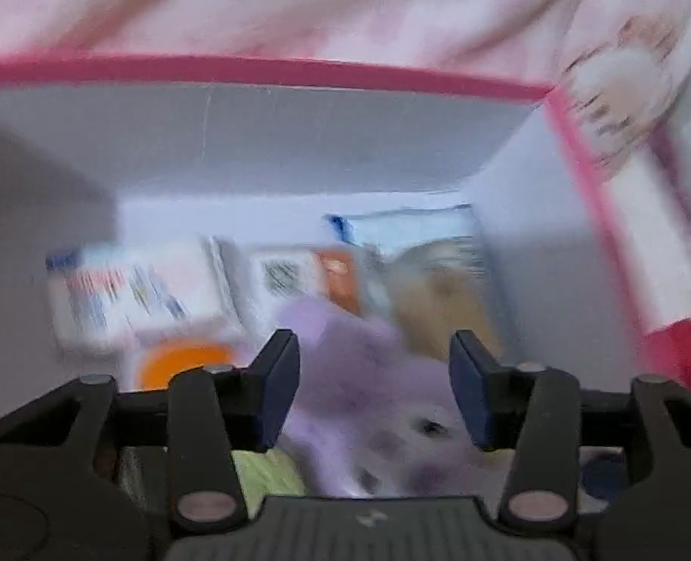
Question: Using depth, how far is the plush at [365, 371] from pixel [309, 484]? In millimeters, please.
Answer: 51 millimetres

Question: What's the depth of the plush at [365, 371] in this frame? In millimeters, please.
Answer: 209 millimetres

Question: What depth would a depth sensor at the camera report for pixel [317, 120]? In millimeters, please.
Answer: 241 millimetres

Question: which is nearer, pixel [297, 168] or pixel [154, 365]
Answer: Pixel [154, 365]

Question: How much distance separates the camera from pixel [309, 484]? In millimeters, please.
Answer: 210 millimetres

